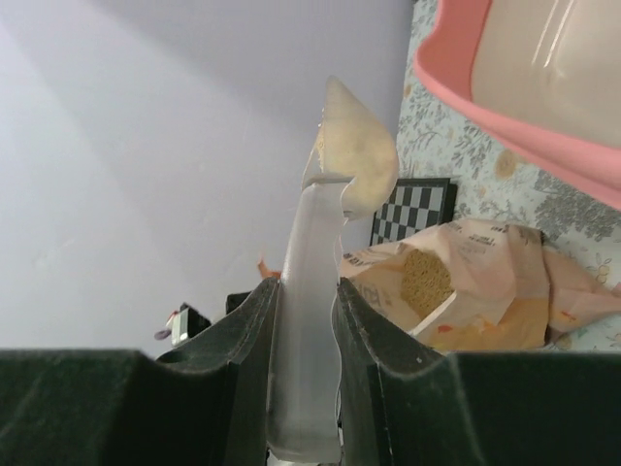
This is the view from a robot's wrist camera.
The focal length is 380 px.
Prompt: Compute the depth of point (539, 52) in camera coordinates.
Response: Approximately 43.6 centimetres

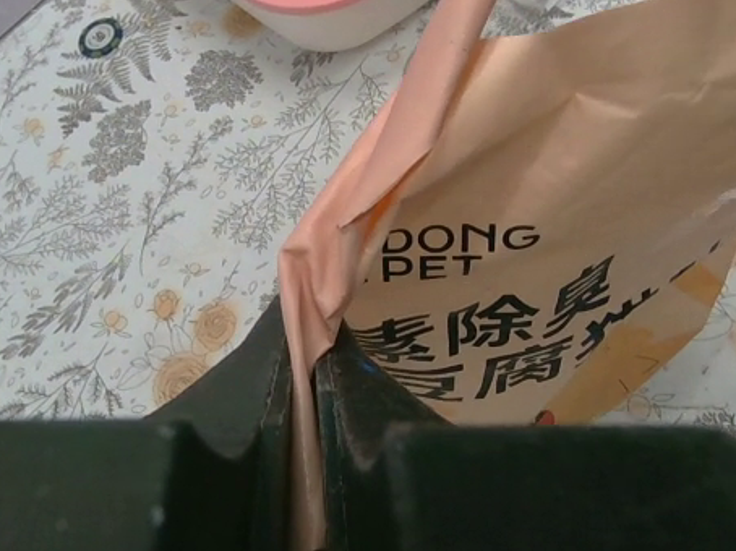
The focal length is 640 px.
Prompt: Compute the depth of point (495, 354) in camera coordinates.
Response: Approximately 17.9 centimetres

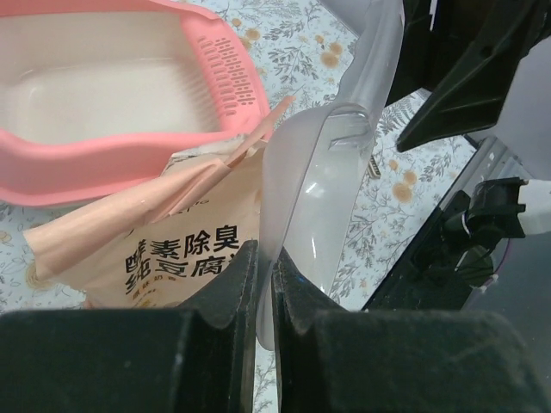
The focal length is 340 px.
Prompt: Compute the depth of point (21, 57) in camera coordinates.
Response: Approximately 46.4 centimetres

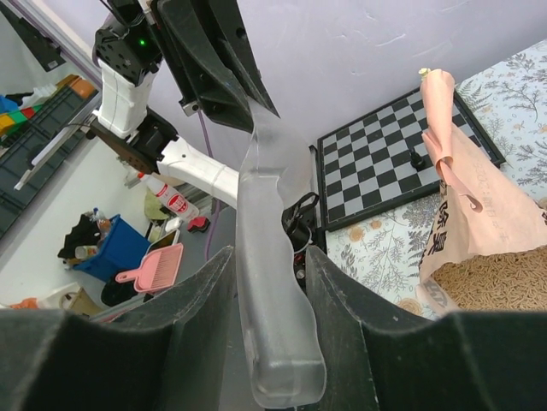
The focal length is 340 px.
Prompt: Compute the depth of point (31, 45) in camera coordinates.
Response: Approximately 68.7 centimetres

